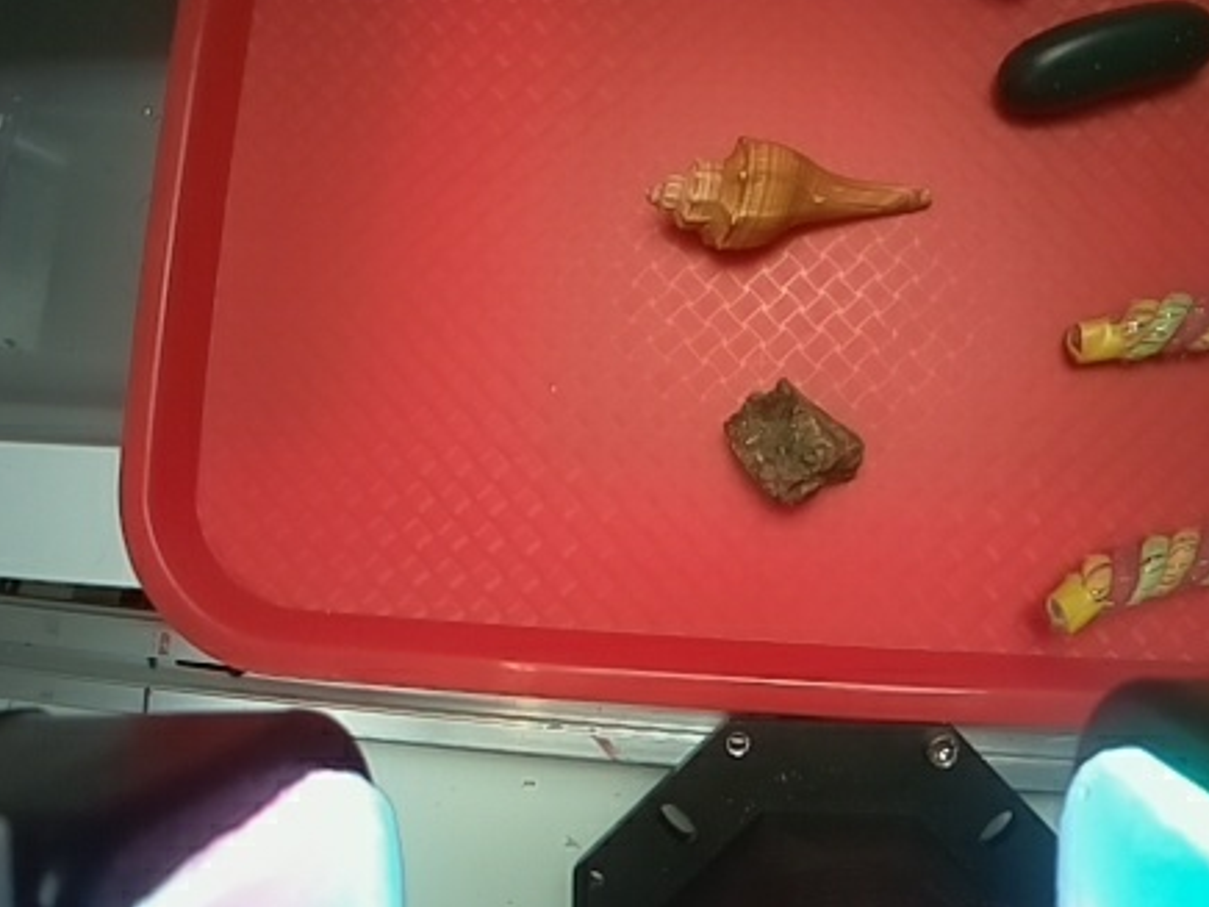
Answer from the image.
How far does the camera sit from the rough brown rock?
I'd estimate 270 mm.
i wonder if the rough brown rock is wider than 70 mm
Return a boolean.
False
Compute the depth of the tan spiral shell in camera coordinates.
I'd say 265 mm.
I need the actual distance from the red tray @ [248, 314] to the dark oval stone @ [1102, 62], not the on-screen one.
approx 281 mm
